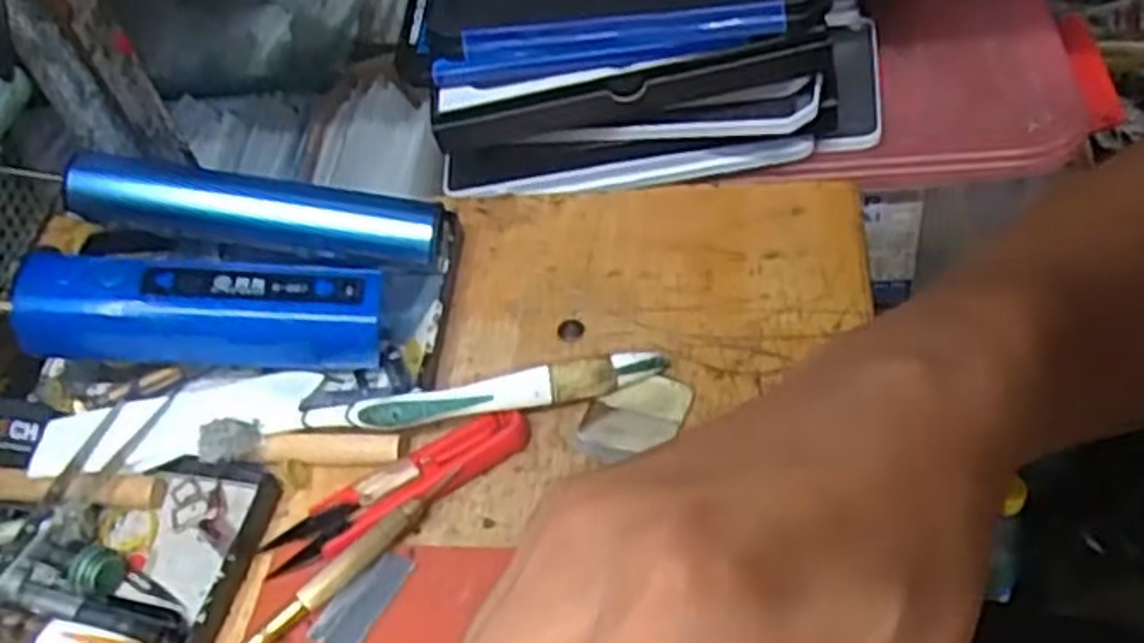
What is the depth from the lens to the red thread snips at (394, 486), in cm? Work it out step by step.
Edge pixels: (267, 575), (530, 431)
Actual size across the view ≈ 10.7 cm
Size in the image = √((530 - 267)² + (575 - 431)²) = 300 px
Focal length ≈ 990 px
Distance from the camera = focal length × actual size / size in the image = 990 × 10.7 / 300 = 35.3 cm
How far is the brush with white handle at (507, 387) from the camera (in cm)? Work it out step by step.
Edge pixels: (304, 425), (670, 364)
Actual size across the view ≈ 13.6 cm
Size in the image = √((670 - 304)² + (425 - 364)²) = 371 px
Distance from the camera = focal length × actual size / size in the image = 990 × 13.6 / 371 = 36.3 cm
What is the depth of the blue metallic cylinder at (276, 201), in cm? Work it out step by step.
Edge pixels: (63, 182), (439, 241)
Actual size across the view ≈ 16.1 cm
Size in the image = √((439 - 63)² + (241 - 182)²) = 381 px
Distance from the camera = focal length × actual size / size in the image = 990 × 16.1 / 381 = 41.8 cm
